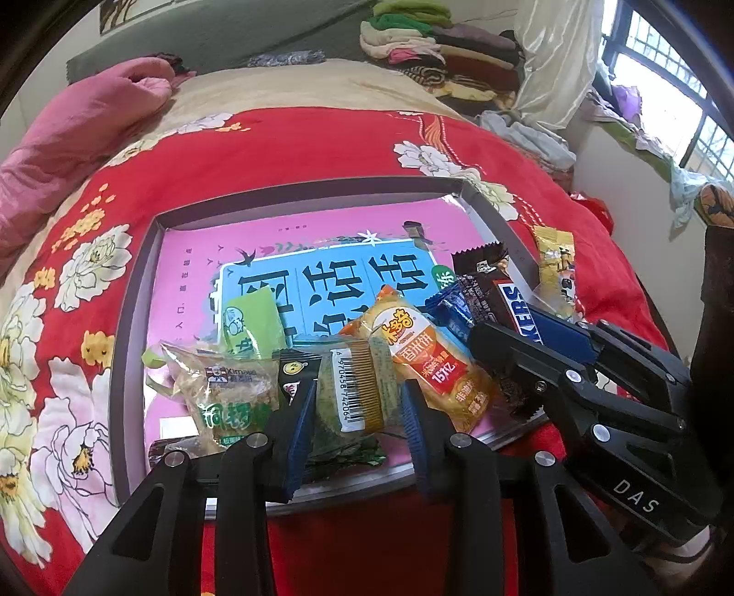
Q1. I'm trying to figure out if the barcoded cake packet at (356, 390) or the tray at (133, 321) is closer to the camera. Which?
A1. barcoded cake packet

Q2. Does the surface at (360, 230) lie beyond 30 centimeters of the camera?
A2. no

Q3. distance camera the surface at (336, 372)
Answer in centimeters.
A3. 10.0

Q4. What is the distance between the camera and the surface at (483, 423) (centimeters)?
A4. 15.2

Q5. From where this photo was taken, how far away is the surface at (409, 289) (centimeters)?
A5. 20.2

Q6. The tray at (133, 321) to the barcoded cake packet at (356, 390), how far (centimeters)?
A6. 16.2

